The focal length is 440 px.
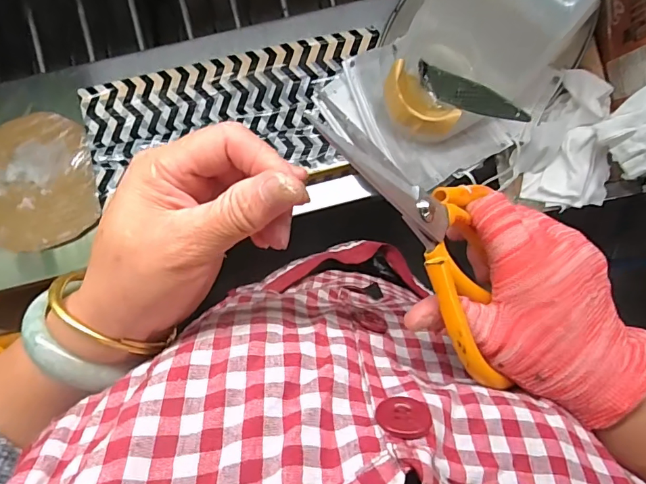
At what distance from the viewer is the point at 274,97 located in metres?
0.509

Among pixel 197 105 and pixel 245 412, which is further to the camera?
pixel 197 105

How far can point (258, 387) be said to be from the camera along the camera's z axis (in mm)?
189

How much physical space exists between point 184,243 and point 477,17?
0.437 m

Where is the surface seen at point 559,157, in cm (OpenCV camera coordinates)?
(27.3, -9.8, 50.2)

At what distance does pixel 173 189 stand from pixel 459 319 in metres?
0.144

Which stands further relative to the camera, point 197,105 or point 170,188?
point 197,105

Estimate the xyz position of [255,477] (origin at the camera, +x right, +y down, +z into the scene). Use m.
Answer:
(-0.025, 0.086, 0.163)

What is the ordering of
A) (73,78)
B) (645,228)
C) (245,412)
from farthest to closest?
(645,228) > (73,78) > (245,412)

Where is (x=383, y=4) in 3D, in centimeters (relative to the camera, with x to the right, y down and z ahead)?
(7.5, -29.4, 54.5)

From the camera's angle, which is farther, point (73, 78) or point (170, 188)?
point (73, 78)

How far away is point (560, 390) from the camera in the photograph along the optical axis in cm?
22.2

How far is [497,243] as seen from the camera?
0.733ft

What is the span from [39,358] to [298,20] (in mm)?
484

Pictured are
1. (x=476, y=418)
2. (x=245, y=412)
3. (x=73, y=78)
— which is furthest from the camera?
(x=73, y=78)

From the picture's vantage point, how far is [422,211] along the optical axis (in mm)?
207

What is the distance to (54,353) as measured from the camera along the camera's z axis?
0.210 metres

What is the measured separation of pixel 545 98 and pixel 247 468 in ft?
1.618

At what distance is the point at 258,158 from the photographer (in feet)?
0.603

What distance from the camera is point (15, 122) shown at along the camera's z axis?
1.744ft

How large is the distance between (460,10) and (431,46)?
51 millimetres

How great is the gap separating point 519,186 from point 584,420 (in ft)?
1.130

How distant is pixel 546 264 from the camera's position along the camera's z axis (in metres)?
0.217
